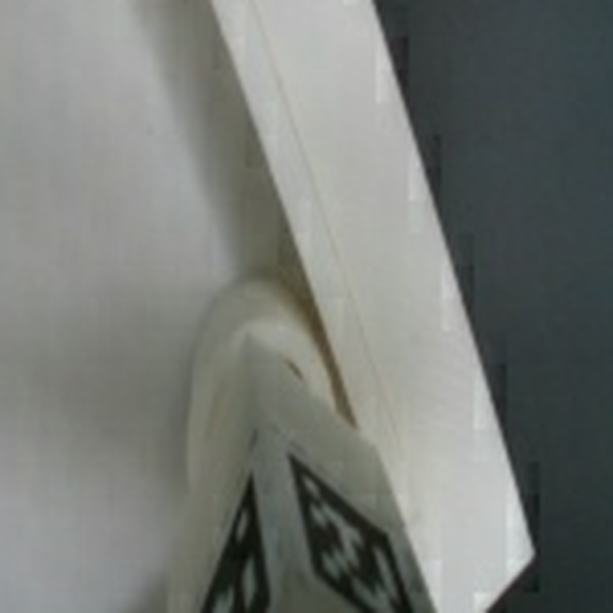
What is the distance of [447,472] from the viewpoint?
0.14 meters

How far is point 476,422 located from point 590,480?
0.06m

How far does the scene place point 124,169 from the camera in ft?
0.50

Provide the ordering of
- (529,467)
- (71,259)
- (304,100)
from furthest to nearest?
1. (529,467)
2. (71,259)
3. (304,100)

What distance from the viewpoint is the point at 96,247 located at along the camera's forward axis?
0.15 metres

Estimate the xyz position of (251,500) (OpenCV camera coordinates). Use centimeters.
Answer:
(-0.8, 1.6, 9.5)

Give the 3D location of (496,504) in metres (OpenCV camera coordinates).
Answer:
(0.042, 0.025, 0.145)

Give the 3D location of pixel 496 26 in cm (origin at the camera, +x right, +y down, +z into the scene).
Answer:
(4.6, -3.8, 16.2)

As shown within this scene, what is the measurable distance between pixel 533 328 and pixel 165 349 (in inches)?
3.77

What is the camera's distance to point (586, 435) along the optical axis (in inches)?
7.03

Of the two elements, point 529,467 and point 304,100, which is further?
point 529,467

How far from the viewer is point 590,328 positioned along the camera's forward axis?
0.17 meters

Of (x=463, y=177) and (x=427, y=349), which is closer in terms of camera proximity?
(x=427, y=349)

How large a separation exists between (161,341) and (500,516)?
8.3 centimetres

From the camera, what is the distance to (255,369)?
11.4 cm

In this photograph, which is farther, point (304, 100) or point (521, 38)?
point (521, 38)

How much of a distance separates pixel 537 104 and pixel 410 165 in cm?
5.0

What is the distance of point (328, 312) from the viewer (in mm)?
135

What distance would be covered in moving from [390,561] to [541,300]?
9.1 centimetres

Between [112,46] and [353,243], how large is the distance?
62 millimetres

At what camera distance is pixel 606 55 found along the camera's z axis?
0.17 metres

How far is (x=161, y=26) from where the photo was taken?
0.15 metres

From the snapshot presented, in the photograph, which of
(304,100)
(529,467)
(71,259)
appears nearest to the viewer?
(304,100)
